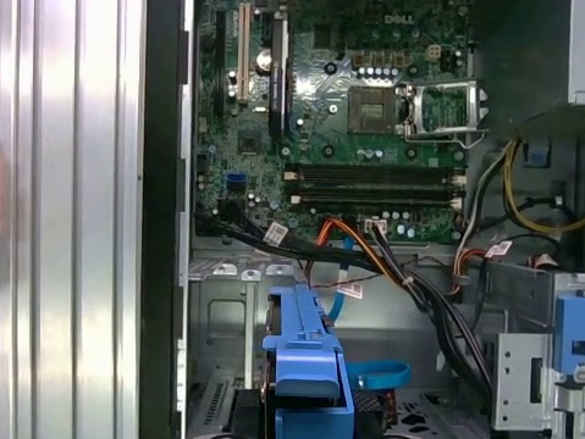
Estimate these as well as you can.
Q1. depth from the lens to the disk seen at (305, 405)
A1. I'd say 13.1 centimetres.

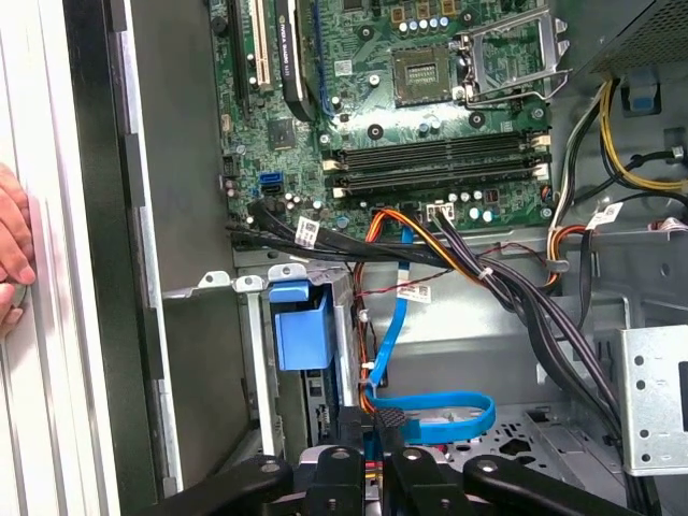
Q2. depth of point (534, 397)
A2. I'd say 33.3 centimetres.

